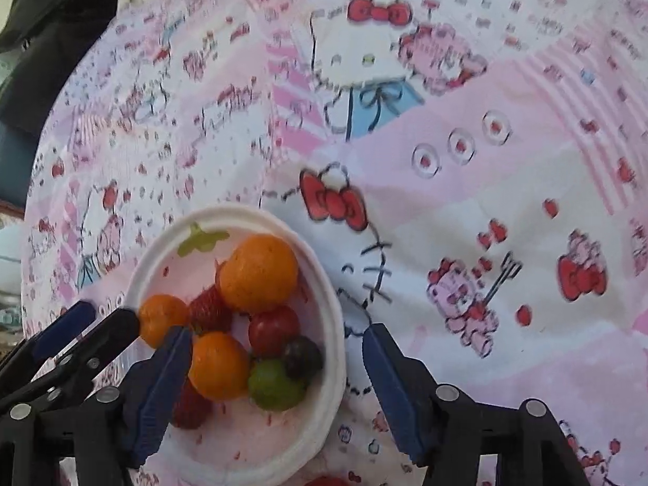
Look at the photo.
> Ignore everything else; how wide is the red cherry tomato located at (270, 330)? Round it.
approximately 3 cm
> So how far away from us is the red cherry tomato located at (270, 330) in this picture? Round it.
approximately 18 cm
